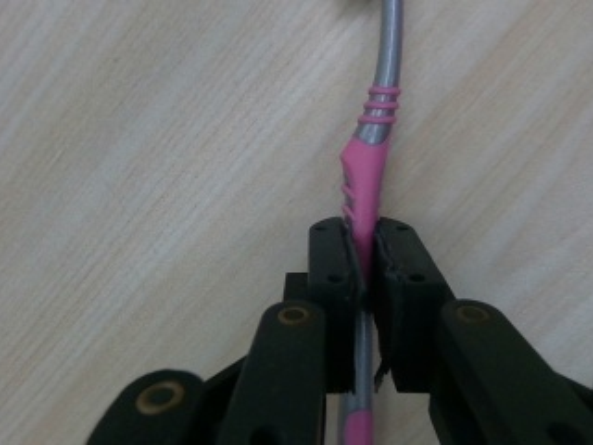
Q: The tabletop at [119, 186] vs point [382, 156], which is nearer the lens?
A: point [382, 156]
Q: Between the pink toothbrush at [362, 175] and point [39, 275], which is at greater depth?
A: point [39, 275]
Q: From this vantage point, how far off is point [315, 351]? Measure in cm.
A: approximately 6.2 centimetres
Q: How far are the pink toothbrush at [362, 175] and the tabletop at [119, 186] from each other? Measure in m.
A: approximately 0.074 metres
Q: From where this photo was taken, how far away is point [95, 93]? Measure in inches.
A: approximately 4.7 inches
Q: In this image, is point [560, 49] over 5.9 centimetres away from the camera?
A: yep
